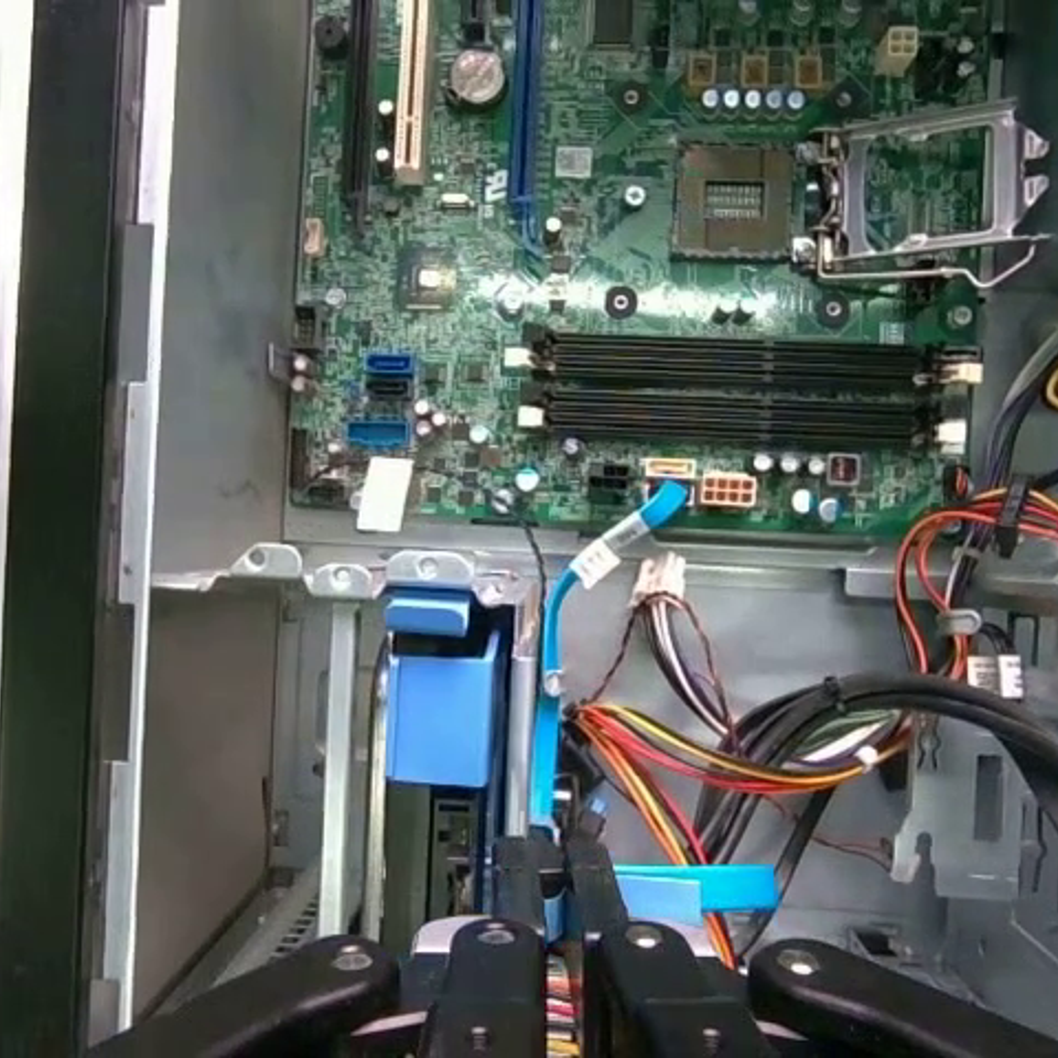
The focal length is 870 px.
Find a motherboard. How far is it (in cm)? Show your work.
Position in the image: (571, 307)
Edge pixels: (301, 245), (968, 272)
Span in pixels = sqrt((968 - 301)^2 + (272 - 245)^2) = 668 px
True span ≈ 23.1 cm
Distance = focal length * true span / span in pixels = 870 * 23.1 / 668 = 30.1 cm
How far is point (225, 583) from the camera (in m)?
0.19
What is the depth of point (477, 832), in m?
0.18
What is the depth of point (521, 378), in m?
0.32
